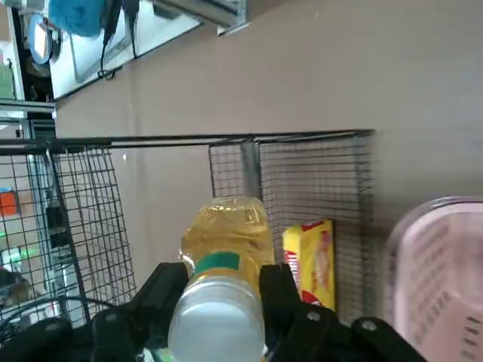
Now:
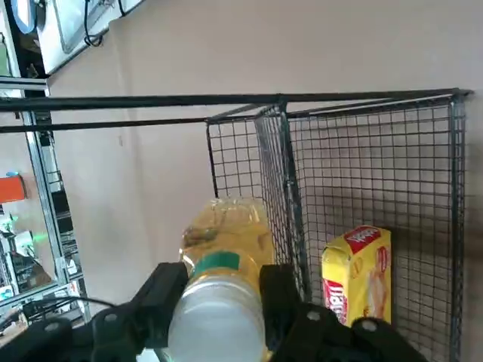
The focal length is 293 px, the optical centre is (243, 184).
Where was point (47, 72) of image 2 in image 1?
[56, 97]
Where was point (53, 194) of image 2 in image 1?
[47, 210]
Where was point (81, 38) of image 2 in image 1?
[94, 71]
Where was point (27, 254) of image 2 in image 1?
[14, 269]
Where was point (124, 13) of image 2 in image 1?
[136, 56]
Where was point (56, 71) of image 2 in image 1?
[65, 96]
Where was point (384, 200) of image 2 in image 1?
[327, 200]
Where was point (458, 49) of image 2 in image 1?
[364, 104]
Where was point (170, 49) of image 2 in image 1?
[175, 88]
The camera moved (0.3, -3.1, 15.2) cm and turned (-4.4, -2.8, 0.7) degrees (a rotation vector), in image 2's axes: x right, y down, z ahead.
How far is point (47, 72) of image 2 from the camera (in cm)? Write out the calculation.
In image 1: (56, 97)
Lens distortion: small
Corrected for the turn = (56, 97) rotated by (4.4, 2.8, -0.7) degrees = (70, 77)
Shift in x = 70 - 47 = 23 px
Pixels from centre = 70 - 243 = -173 px
Depth = (focal length * move right - pixels from centre * move ahead) / shift = (293 * 0.3 - (-173) * 15.2) / 23 = (87.9 - (-2629.6)) / 23 = 2717.5 / 23 = 118.2 cm
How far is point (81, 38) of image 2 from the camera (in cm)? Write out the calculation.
In image 1: (94, 71)
Lens distortion: small
Corrected for the turn = (94, 71) rotated by (4.4, 2.8, -0.7) degrees = (106, 49)
Shift in x = 106 - 81 = 25 px
Pixels from centre = 106 - 243 = -137 px
Depth = (focal length * move right - pixels from centre * move ahead) / shift = (293 * 0.3 - (-137) * 15.2) / 25 = (87.9 - (-2082.4)) / 25 = 2170.3 / 25 = 86.8 cm
